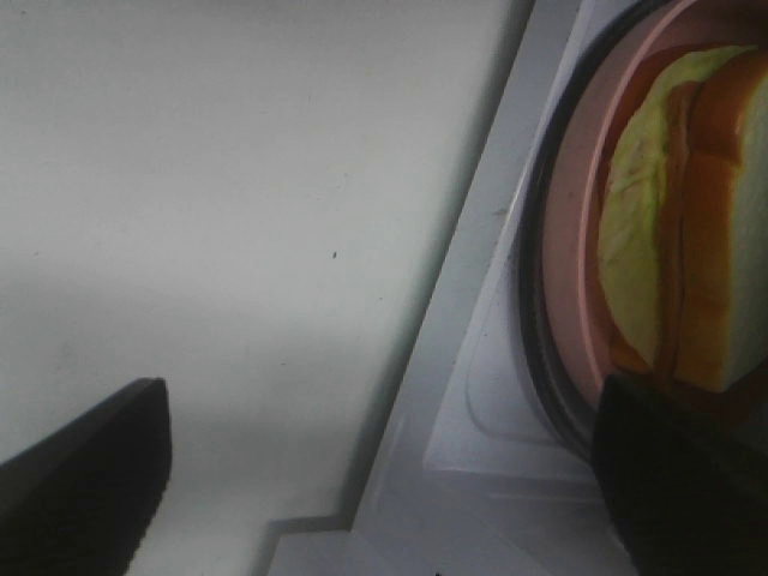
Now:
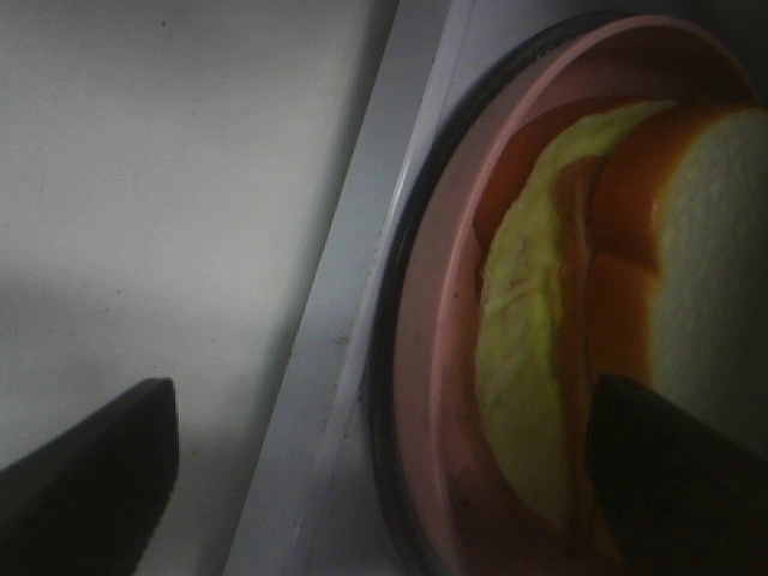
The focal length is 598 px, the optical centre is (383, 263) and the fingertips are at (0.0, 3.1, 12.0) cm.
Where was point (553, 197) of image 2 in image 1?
[664, 110]
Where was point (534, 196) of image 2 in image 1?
[650, 108]
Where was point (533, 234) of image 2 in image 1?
[648, 136]
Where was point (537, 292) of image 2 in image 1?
[647, 180]
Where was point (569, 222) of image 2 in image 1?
[675, 128]
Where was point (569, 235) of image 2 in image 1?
[674, 137]
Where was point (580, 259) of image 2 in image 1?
[681, 155]
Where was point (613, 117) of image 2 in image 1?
[710, 54]
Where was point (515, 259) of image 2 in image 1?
[634, 154]
